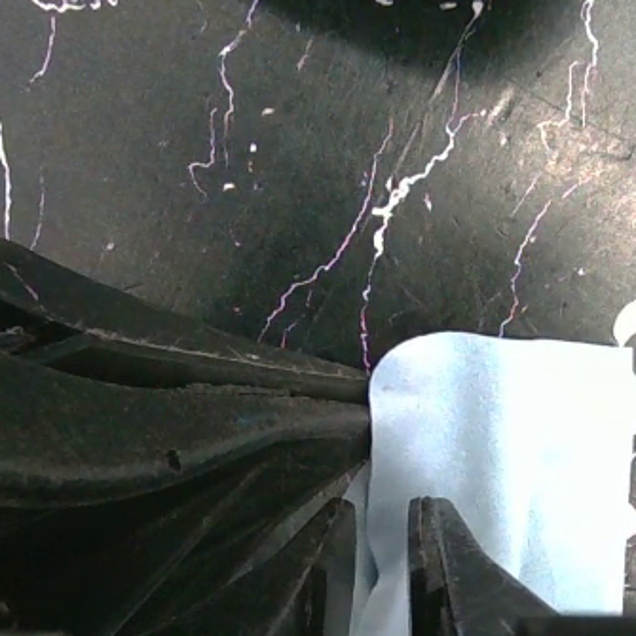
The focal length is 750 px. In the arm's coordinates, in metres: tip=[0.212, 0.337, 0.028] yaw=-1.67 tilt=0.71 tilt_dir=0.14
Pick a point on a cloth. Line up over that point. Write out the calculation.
Cloth: at (515, 430)
Where the gripper would land: (389, 498)
Error right in the picture ≈ 0.025 m
Error up in the picture ≈ 0.017 m
Picture right, in the arm's axes = (cos(yaw), sin(yaw)) = (cos(-1.67), sin(-1.67)) = (-0.099, -0.995)
Picture up, in the arm's axes = (-sin(yaw), cos(yaw)) = (0.995, -0.099)
Move = error right × picture right + error up × picture up = 0.025 × (-0.099, -0.995) + 0.017 × (0.995, -0.099) = (0.014, -0.027) m
Target = tip + move = (0.212, 0.337) + (0.014, -0.027) = (0.226, 0.310) m
Distance to move = √(0.014² + (-0.027)²) = 0.030 m
Already lined up (within 0.02 m)? 0.030 ≥ 0.02, so no
